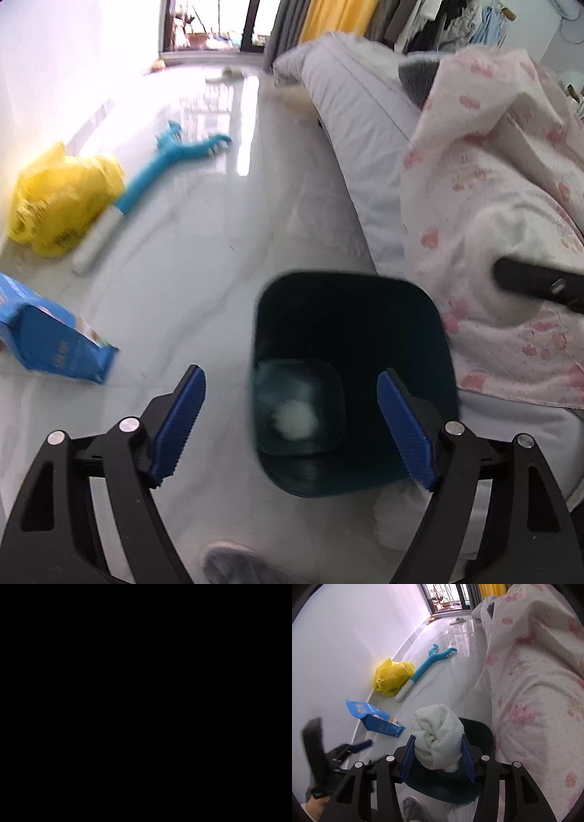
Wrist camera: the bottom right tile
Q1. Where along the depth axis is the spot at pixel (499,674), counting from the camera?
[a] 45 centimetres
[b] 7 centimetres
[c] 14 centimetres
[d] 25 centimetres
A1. [d]

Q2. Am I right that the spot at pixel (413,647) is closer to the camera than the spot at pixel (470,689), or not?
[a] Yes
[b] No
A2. [b]

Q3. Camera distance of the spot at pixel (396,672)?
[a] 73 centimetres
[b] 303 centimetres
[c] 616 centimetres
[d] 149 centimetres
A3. [a]

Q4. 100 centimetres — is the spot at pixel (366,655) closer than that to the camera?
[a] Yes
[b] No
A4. [a]

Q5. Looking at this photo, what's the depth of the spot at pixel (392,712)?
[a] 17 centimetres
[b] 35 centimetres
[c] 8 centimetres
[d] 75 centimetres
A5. [d]

